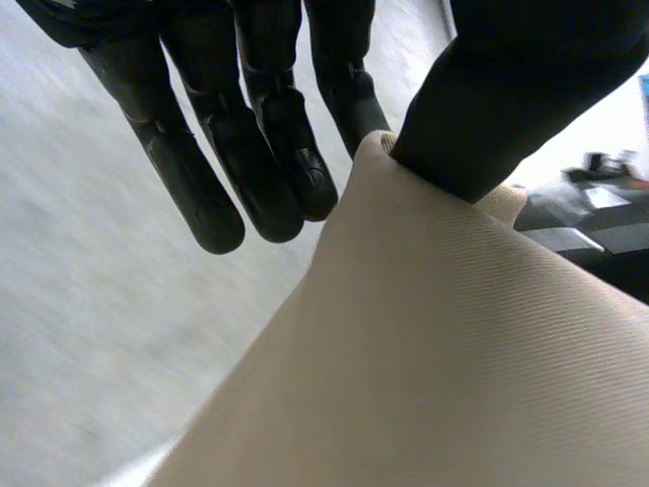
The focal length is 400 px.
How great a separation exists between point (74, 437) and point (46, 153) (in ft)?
1.33

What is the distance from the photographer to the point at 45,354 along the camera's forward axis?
0.53m

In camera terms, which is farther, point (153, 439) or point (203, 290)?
point (203, 290)

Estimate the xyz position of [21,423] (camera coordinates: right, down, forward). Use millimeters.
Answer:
(-383, 223, 498)

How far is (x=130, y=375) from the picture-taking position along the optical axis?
615mm

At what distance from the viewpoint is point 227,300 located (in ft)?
2.60

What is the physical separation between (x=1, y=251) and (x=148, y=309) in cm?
21.7

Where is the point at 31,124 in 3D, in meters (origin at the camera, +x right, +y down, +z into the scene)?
(-0.425, -0.178, 0.571)

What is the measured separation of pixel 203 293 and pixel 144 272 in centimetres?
12.1

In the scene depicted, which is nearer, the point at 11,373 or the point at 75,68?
the point at 11,373

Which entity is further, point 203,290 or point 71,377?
point 203,290

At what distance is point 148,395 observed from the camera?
631 mm

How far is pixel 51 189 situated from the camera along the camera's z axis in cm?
57.5

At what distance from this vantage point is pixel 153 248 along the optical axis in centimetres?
68.7

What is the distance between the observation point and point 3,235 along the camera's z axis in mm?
520

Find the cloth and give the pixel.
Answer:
[455,355]

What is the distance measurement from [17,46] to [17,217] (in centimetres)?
25.8

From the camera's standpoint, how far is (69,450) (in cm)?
53.3
